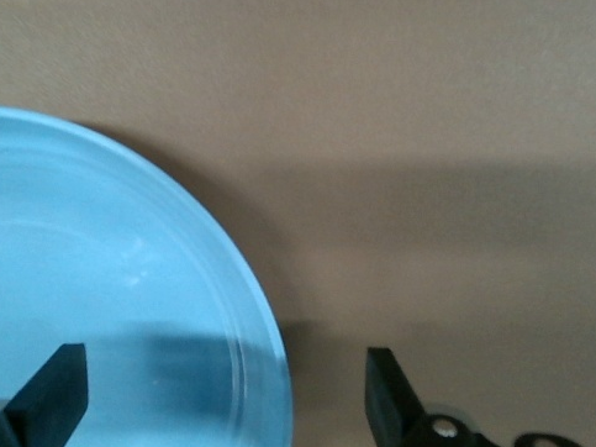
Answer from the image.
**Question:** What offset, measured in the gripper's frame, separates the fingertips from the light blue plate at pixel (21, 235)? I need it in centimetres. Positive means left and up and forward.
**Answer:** [7.8, 3.9, 1.7]

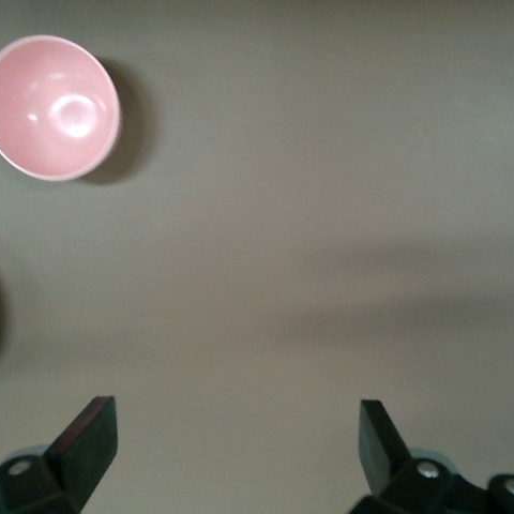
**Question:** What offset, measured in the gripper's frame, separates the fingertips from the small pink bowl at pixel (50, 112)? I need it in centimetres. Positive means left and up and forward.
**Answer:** [22.3, 18.4, 30.6]

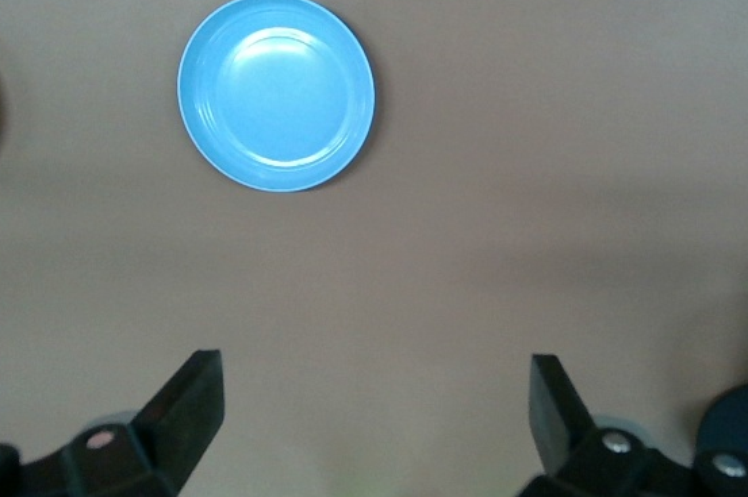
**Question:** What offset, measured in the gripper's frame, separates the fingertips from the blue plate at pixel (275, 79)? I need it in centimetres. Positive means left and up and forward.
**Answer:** [13.1, 11.6, 39.5]

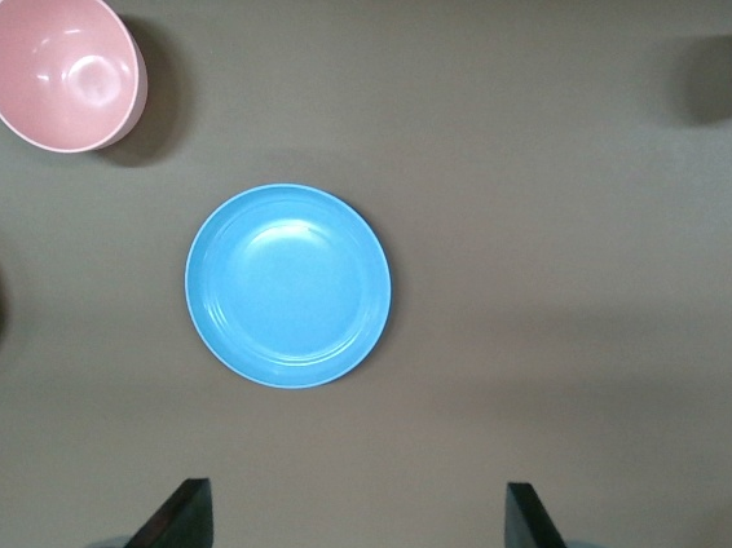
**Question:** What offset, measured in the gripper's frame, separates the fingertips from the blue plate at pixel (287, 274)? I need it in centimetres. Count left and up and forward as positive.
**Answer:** [9.4, 5.8, 34.4]

